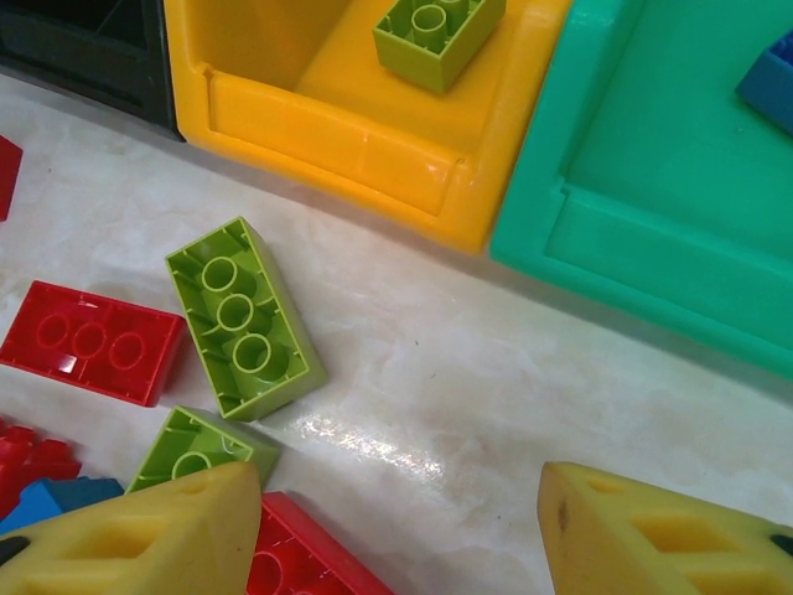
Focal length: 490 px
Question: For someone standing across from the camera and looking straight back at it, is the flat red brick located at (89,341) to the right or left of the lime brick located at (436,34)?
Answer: right

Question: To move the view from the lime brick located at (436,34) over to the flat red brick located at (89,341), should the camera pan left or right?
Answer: left

